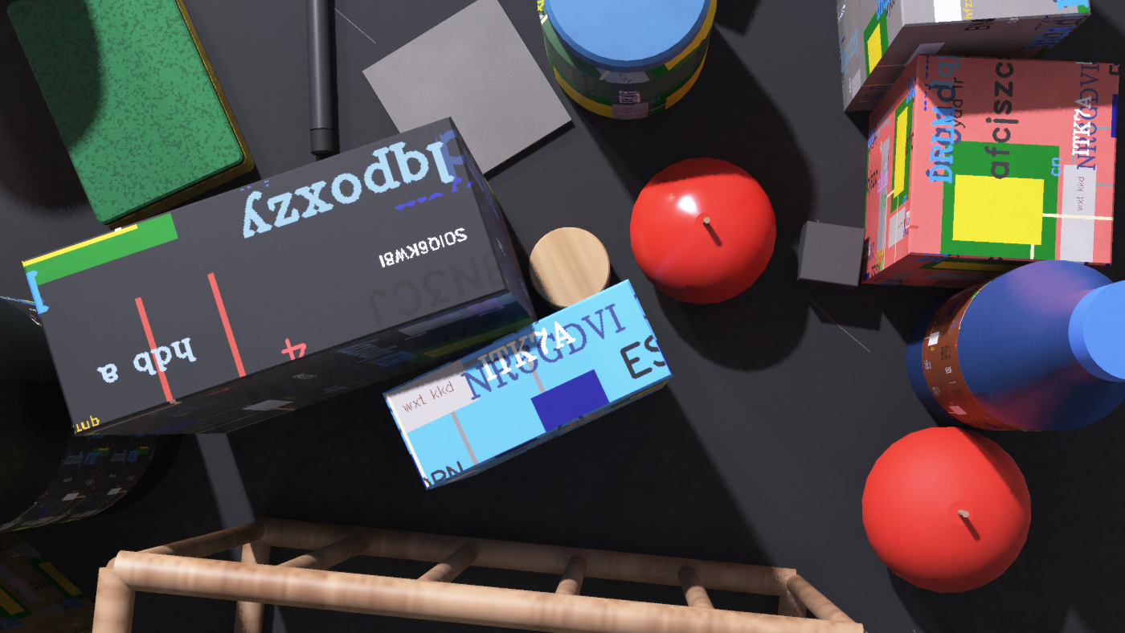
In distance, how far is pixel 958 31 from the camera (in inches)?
23.84

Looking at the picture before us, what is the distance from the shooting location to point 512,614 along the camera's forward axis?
52.6 cm

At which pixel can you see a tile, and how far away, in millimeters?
(471, 85), 755 millimeters

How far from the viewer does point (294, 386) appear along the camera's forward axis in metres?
0.636

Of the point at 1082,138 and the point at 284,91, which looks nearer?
the point at 1082,138

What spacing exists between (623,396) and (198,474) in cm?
26.4

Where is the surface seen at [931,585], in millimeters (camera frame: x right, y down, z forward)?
(148, 108, 694)

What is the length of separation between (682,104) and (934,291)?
5.34 inches

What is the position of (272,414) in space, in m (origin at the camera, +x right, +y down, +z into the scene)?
(-0.123, 0.042, 0.737)

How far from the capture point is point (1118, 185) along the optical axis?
0.746 meters

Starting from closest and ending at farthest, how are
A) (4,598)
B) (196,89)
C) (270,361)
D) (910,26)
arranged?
(270,361) → (910,26) → (4,598) → (196,89)

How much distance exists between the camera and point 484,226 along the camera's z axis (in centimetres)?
54.6

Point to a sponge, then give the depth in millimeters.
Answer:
(132,102), 738 millimeters

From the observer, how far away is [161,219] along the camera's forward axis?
550mm

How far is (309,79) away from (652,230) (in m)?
0.169

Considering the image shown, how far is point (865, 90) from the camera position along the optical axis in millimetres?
705

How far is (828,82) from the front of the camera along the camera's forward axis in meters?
0.754

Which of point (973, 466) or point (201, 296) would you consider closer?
point (201, 296)

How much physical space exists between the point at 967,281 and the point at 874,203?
5.0 cm
